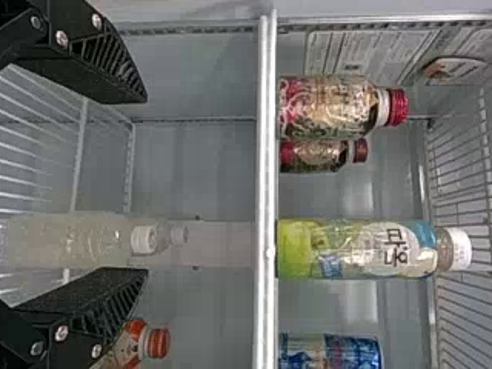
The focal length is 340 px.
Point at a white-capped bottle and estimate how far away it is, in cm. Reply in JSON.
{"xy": [88, 240], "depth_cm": 35.0}
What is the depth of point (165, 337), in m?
0.452
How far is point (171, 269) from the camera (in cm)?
61.5
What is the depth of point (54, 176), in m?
0.648
